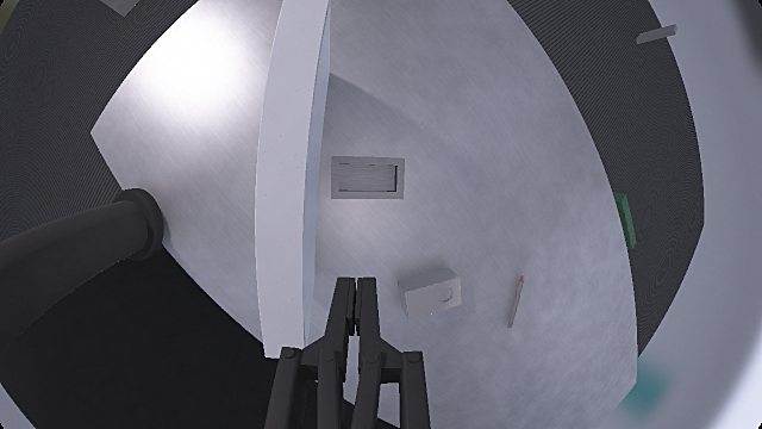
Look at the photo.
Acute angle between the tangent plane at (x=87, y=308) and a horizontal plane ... 90°
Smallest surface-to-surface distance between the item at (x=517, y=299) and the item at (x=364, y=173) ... 0.219m
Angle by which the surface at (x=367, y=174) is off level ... 0°
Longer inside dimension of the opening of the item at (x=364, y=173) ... 0.060m
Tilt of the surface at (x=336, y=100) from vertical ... 90°
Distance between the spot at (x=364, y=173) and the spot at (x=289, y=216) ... 0.151m
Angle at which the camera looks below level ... 76°
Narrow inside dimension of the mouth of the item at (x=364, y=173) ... 0.027m
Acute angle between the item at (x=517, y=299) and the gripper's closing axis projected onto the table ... 87°
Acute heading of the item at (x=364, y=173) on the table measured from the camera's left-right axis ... 2°
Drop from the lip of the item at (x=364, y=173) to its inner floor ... 0.010m
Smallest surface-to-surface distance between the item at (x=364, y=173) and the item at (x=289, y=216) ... 0.012m
